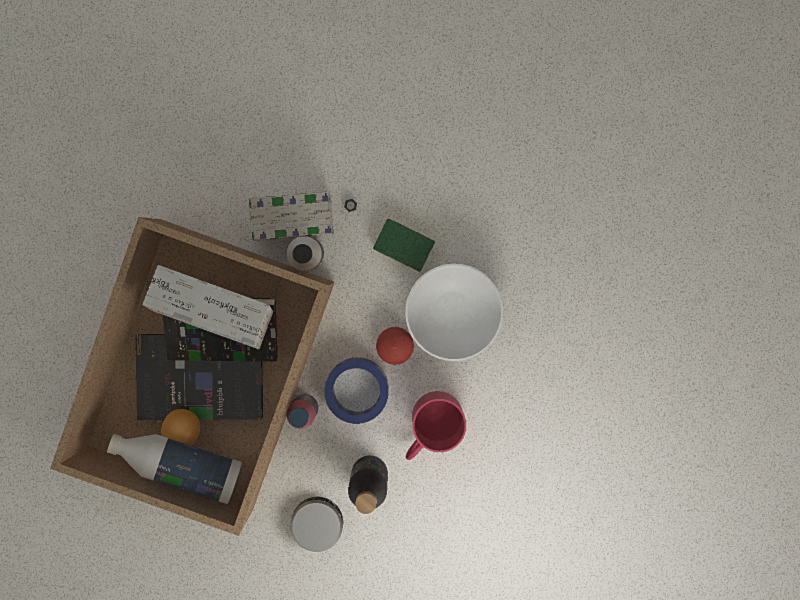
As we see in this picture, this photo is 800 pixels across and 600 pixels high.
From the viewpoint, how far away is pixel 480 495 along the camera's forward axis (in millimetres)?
1991

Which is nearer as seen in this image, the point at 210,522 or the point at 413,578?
the point at 210,522

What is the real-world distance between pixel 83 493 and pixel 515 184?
868 millimetres

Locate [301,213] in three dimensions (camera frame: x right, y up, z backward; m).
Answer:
(-0.153, 0.135, -1.888)

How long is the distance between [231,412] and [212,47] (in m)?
0.589

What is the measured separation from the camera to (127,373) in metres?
1.978

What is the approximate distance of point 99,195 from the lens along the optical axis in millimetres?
1967

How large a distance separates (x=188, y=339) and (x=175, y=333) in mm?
23

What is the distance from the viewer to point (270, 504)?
199.1cm

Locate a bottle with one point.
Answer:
[368,483]

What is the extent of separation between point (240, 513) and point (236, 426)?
0.200 metres

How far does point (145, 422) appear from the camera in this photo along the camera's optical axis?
198.2cm

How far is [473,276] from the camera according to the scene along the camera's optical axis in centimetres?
194.2

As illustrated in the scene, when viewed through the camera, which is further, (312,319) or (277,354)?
(277,354)

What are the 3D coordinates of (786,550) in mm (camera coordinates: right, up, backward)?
(635, -412, -1995)

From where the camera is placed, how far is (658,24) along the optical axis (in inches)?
76.94

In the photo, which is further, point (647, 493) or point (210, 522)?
point (647, 493)

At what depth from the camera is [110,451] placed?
73.30 inches
